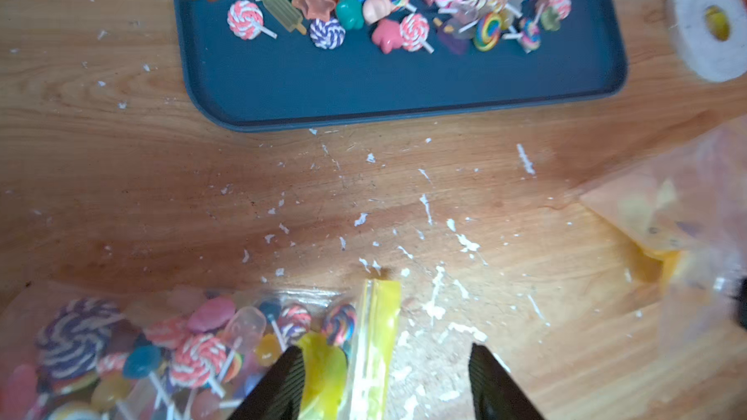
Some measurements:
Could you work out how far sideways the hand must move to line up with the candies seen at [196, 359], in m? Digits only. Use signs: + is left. +0.097
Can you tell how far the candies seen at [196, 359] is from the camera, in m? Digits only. 0.144
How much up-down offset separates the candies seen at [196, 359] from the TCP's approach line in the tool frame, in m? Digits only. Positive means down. +0.045
